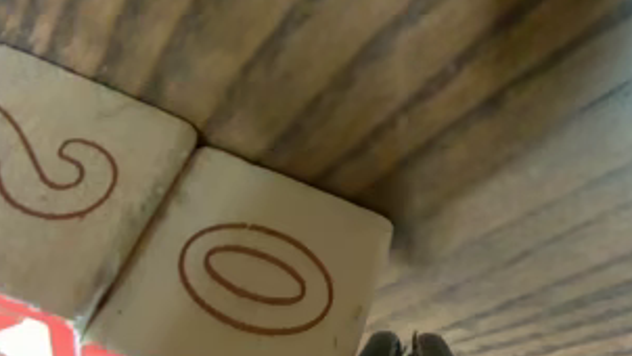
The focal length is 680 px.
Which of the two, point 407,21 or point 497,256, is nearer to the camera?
point 407,21

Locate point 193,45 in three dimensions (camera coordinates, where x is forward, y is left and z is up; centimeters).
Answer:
(8.3, 1.4, 1.6)

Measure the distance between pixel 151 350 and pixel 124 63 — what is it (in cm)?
3.6

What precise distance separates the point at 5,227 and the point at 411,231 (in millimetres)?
51

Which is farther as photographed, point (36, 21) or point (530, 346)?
point (530, 346)

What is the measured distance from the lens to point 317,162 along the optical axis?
93mm

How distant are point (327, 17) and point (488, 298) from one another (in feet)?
0.180

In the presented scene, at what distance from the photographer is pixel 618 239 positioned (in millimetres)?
86

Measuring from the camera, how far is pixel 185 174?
0.306 ft

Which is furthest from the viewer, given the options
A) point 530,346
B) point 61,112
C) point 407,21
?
point 530,346

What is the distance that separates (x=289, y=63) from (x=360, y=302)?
3.1 centimetres

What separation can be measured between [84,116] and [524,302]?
0.068 metres

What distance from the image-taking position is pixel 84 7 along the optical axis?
8.5 cm

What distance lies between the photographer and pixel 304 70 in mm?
81

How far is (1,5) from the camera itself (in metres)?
0.089

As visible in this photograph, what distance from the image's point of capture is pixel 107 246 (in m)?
0.084

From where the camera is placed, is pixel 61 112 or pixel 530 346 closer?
pixel 61 112

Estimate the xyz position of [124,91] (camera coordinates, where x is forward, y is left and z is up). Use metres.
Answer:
(0.094, 0.025, 0.012)

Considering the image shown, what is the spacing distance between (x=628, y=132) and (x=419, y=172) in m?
0.027

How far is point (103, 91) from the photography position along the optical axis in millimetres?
94

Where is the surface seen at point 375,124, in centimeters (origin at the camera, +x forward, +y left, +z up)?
(8.4, -0.8, 0.7)

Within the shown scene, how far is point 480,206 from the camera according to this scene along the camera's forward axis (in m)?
0.089

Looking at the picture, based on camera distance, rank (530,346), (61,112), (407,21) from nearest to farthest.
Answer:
1. (407,21)
2. (61,112)
3. (530,346)
